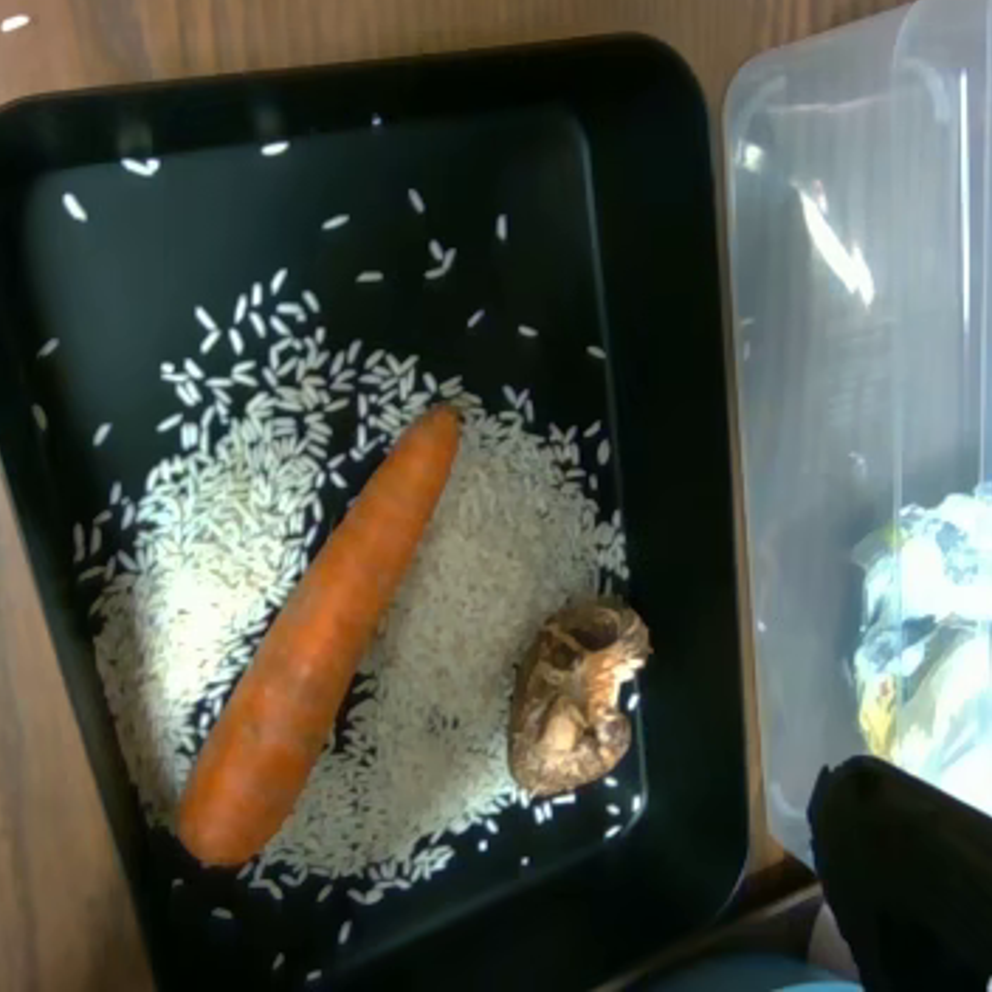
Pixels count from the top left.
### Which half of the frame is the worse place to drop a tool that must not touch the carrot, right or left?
left

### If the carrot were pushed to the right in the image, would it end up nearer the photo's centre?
yes

